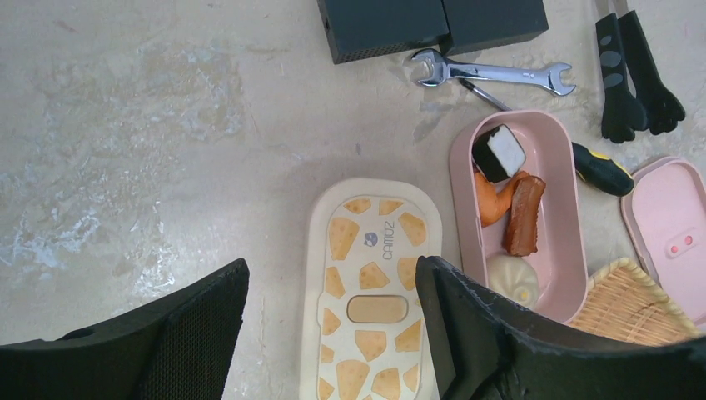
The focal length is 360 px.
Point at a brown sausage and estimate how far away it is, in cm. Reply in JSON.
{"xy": [520, 232], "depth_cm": 31.6}
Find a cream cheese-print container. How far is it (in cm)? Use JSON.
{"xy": [375, 221], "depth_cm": 26.1}
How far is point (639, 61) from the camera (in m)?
0.348
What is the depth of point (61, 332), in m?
0.262
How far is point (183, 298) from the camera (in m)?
0.097
